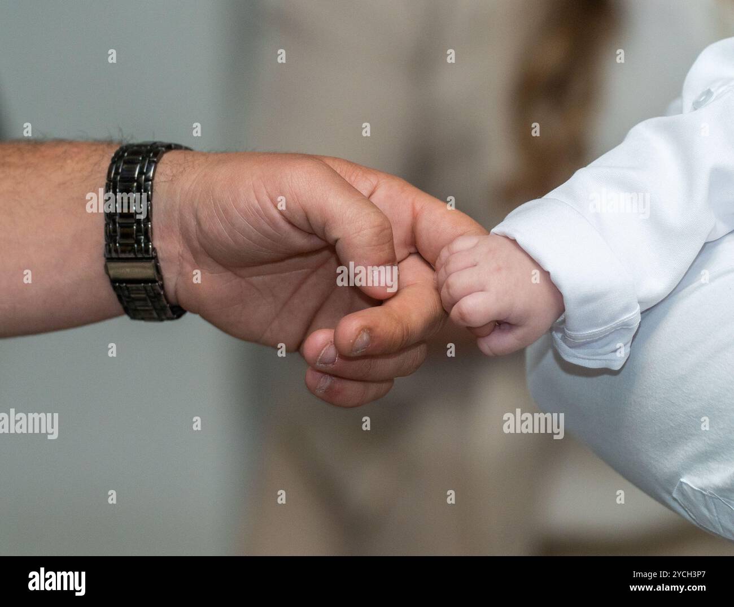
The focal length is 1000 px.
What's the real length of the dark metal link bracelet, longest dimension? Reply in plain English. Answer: Lengthwise, the dark metal link bracelet comes in at around 6.6 centimeters.
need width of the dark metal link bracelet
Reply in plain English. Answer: The dark metal link bracelet is roughly 1.8 centimeters across.
